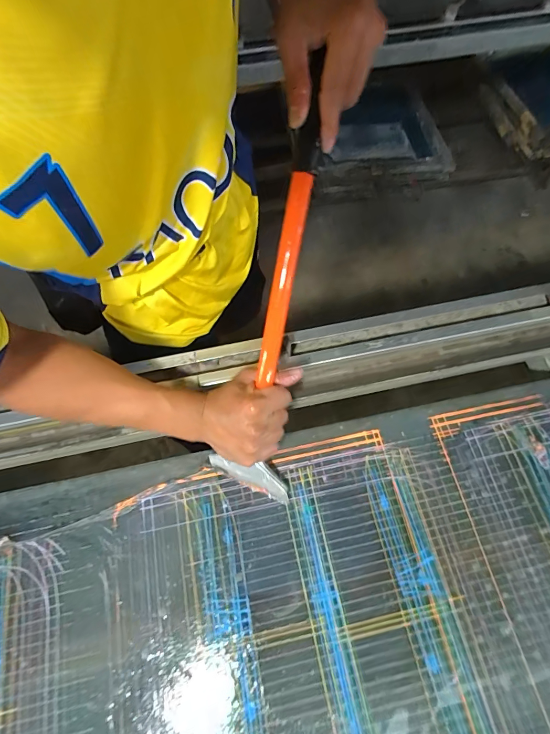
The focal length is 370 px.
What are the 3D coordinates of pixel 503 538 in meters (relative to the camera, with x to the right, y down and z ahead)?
(0.254, 0.191, 0.415)

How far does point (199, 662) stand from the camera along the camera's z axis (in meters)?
0.376

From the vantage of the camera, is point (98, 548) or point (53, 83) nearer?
point (53, 83)

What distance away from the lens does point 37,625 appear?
1.272ft

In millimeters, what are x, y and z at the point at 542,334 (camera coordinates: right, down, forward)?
(374, -45, 522)

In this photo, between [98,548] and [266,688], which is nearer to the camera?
[266,688]

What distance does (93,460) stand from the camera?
4.000ft

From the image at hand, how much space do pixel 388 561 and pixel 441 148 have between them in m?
1.554

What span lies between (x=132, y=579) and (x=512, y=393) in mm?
506

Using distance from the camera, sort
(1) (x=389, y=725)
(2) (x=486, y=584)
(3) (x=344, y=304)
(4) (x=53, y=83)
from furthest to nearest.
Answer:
(3) (x=344, y=304) → (2) (x=486, y=584) → (1) (x=389, y=725) → (4) (x=53, y=83)

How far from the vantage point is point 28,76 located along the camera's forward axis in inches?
6.79

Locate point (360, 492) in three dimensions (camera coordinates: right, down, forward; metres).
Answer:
(0.100, 0.147, 0.437)

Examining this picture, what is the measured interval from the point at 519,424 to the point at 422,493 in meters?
0.156

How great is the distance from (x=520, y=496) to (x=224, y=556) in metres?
0.346

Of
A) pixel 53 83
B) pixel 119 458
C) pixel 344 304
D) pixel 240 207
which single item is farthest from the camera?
pixel 344 304

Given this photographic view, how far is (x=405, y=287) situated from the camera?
5.232 ft

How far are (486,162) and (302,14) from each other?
182.1 centimetres

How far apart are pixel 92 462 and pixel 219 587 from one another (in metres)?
0.974

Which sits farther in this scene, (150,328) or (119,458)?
(119,458)

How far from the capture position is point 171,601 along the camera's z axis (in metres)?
0.397

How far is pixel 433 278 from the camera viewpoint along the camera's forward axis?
1622mm

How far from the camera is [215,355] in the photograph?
47.8 cm

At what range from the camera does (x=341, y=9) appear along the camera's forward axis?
272mm
